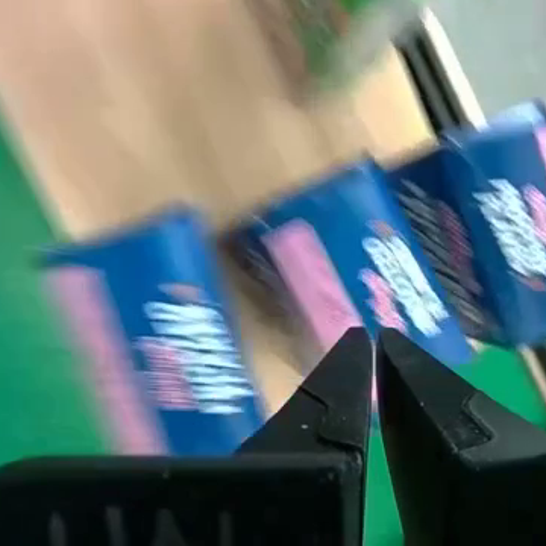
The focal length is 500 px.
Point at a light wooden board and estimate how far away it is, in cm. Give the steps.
Position in the image: (153, 120)
Edge pixels: (0, 119), (423, 119)
Apparent span = 423 - 0 = 423 px
Actual span ≈ 20.9 cm
Distance from the camera = focal length · actual span / apparent span = 500 · 20.9 / 423 = 24.7 cm
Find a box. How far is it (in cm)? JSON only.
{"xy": [492, 203], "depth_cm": 15.1}
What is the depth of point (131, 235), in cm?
12.1
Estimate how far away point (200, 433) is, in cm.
12.5
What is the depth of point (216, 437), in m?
0.126
